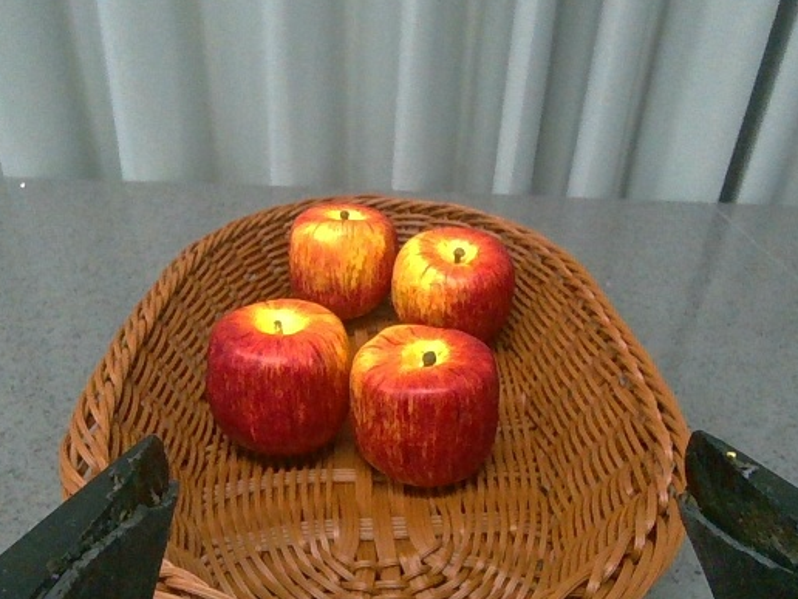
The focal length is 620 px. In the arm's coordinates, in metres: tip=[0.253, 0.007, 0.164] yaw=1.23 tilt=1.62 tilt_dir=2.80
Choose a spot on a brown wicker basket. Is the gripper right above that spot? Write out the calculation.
Brown wicker basket: at (607, 505)
Where the gripper would land: below the picture
Offset right in the picture ~ 0.088 m
Offset up in the picture ~ 0.094 m
Picture right, in the arm's axes = (cos(yaw), sin(yaw)) = (cos(1.23), sin(1.23)) = (0.334, 0.942)
Picture up, in the arm's axes = (-sin(yaw), cos(yaw)) = (-0.942, 0.334)
Move = offset right * picture right + offset up * picture up = 0.088 * (0.334, 0.942) + 0.094 * (-0.942, 0.334) = (-0.059, 0.114) m
New position = tip + move = (0.253, 0.007) + (-0.059, 0.114) = (0.194, 0.121) m
Length of the move = sqrt((-0.059)**2 + 0.114**2) = 0.128 m
Lined up (within 0.02 m)? 0.128 >= 0.02, so no
